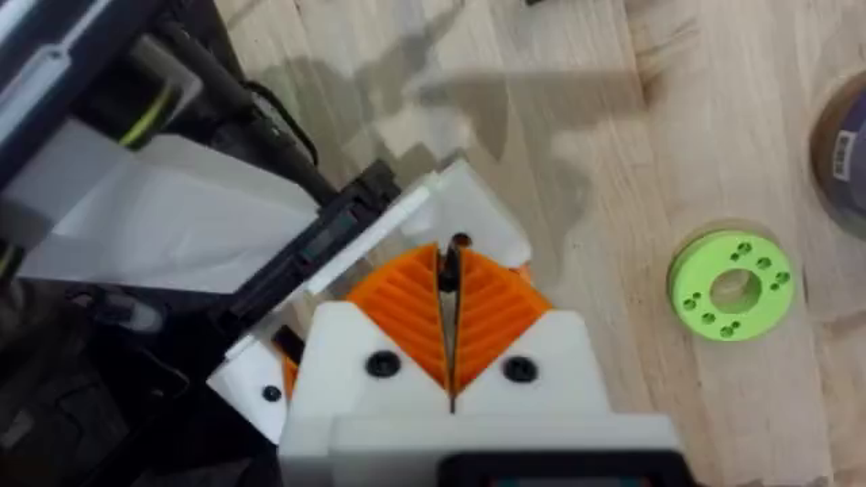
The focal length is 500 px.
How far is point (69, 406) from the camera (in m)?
1.355
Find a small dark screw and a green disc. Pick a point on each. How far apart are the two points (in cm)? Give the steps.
Small dark screw: at (383, 363), depth ≈ 13.9 cm
Green disc: at (732, 279), depth ≈ 39.2 cm
Offset in the image plane ≈ 24.8 cm
Depth offset = 39.2 - 13.9 = 25.3 cm
Total distance = √(offset in the image plane² + depth offset²) = √(24.8² + 25.3²) = 35.4 cm
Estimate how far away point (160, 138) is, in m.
0.151
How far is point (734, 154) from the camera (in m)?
0.370
